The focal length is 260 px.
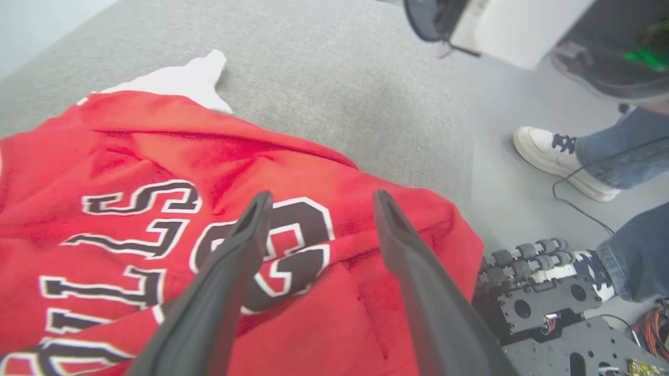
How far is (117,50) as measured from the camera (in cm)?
27.0

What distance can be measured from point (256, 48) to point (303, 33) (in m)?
0.070

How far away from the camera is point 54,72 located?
0.812 ft

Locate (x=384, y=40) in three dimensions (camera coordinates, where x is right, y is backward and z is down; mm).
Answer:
(66, -334, -183)

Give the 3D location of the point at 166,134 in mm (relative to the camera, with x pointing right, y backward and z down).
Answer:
(-107, -160, -28)

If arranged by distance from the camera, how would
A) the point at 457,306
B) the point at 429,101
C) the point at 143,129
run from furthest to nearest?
the point at 429,101
the point at 143,129
the point at 457,306

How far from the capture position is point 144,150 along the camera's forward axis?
156mm

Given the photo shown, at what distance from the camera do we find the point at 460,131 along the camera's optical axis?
265 millimetres

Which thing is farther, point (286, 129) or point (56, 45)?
point (56, 45)

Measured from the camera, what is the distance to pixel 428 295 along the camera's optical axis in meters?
0.064

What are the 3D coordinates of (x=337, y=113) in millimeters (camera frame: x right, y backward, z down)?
(3, -247, -64)

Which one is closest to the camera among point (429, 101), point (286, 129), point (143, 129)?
point (143, 129)

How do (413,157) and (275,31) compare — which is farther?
(275,31)

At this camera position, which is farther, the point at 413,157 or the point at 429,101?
the point at 429,101

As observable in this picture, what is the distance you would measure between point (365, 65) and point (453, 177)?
165 millimetres

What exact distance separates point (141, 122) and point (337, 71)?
0.198 meters

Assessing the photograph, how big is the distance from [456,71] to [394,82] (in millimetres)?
100

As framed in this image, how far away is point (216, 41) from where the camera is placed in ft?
0.951

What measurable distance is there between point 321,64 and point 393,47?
108 mm

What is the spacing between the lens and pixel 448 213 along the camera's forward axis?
15.9 centimetres

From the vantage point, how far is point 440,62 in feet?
1.074

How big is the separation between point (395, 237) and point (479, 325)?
3.1 cm

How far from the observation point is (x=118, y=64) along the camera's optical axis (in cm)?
25.5
